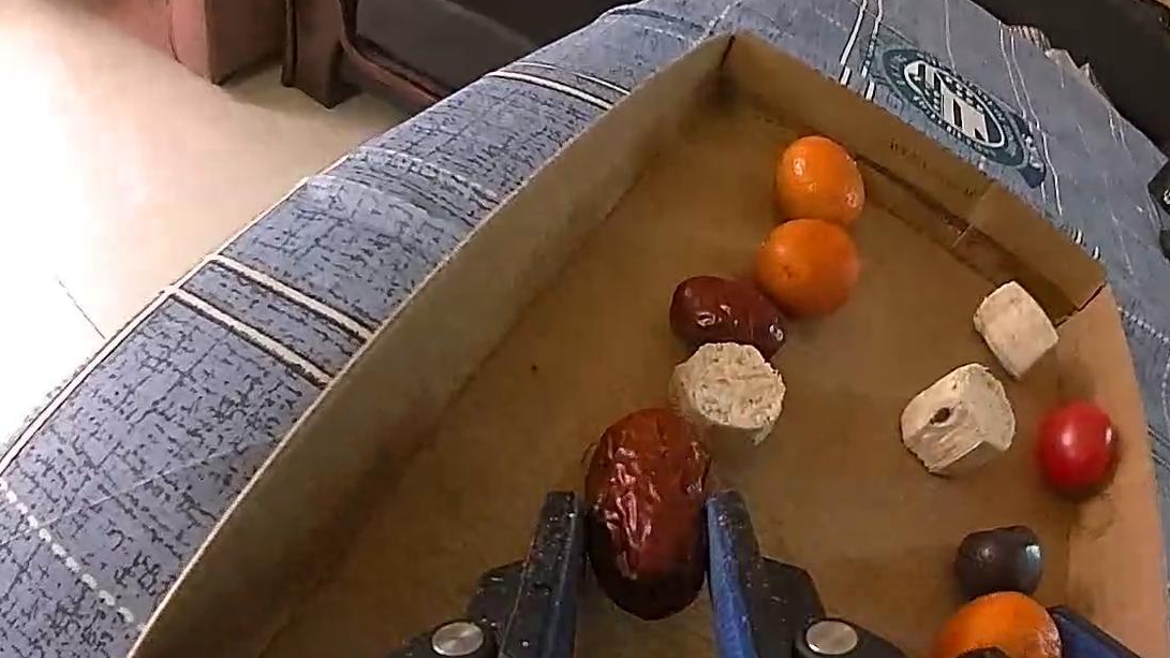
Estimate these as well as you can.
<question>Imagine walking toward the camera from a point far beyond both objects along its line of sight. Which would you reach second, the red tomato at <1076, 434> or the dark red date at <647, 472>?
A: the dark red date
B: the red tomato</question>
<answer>A: the dark red date</answer>
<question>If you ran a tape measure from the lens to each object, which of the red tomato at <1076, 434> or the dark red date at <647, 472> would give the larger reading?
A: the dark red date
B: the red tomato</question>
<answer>B: the red tomato</answer>
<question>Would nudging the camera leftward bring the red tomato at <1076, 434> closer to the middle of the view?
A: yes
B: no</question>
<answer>B: no</answer>
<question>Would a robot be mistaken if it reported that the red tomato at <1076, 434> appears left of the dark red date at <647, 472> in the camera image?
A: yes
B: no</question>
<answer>A: yes</answer>
